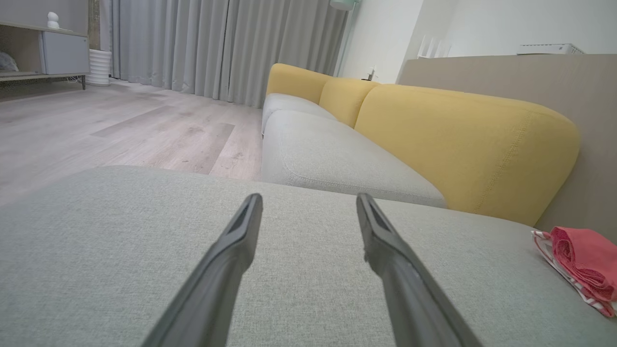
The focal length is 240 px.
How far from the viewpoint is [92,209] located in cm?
26.6

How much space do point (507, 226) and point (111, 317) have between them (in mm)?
719

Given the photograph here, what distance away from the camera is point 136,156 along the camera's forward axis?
121.3cm

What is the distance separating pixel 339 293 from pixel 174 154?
54.66 inches

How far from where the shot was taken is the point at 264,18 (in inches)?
123.87

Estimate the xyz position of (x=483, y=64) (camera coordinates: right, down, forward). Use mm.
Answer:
(835, -522, 1118)

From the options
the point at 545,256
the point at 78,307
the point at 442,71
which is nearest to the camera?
the point at 78,307

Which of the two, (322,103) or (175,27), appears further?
(175,27)

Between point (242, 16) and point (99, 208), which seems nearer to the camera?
point (99, 208)

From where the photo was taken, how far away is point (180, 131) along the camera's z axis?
1.735 metres

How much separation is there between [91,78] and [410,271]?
3.362m

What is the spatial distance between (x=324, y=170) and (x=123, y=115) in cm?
185.5

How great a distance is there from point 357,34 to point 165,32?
2.405 meters

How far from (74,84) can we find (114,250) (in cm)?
309.4

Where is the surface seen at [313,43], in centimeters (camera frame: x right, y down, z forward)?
(6.7, -183.5, 337.9)

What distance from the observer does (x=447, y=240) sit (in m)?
0.367

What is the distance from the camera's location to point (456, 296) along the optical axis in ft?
0.837

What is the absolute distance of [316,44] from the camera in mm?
3390

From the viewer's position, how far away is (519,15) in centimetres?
122.9

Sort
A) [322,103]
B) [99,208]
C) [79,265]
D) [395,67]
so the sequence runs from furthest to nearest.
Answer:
[322,103], [395,67], [99,208], [79,265]

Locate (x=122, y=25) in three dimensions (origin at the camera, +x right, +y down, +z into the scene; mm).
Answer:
(-2299, -1833, 2858)

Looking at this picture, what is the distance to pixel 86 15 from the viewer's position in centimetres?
225.2

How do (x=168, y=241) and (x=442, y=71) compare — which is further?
(x=442, y=71)
